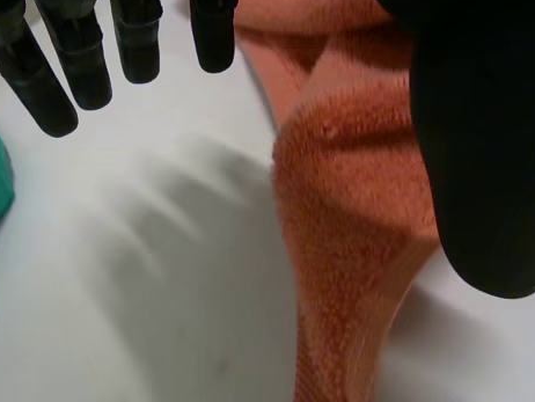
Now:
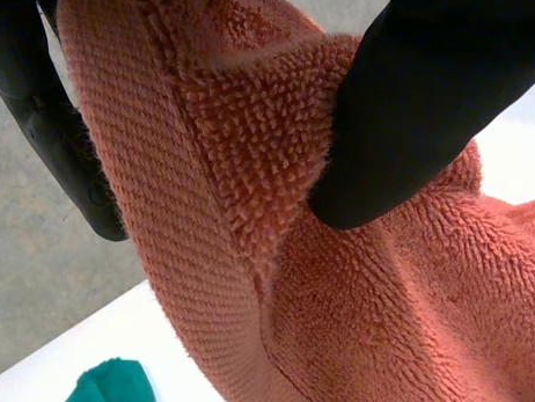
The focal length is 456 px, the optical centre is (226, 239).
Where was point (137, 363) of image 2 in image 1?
out of view
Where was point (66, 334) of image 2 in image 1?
out of view
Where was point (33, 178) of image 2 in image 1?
out of view
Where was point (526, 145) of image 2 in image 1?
out of view
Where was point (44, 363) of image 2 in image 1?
out of view
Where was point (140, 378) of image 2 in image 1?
out of view
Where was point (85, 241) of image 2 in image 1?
out of view
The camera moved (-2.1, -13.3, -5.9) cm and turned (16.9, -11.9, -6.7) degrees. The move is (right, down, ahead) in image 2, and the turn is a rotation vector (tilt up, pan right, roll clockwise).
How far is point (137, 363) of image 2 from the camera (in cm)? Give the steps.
Same point in image 1: out of view, so can't triangulate
Depth ≈ 48.7 cm
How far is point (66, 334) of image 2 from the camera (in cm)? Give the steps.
Same point in image 1: out of view, so can't triangulate
Depth ≈ 68.3 cm
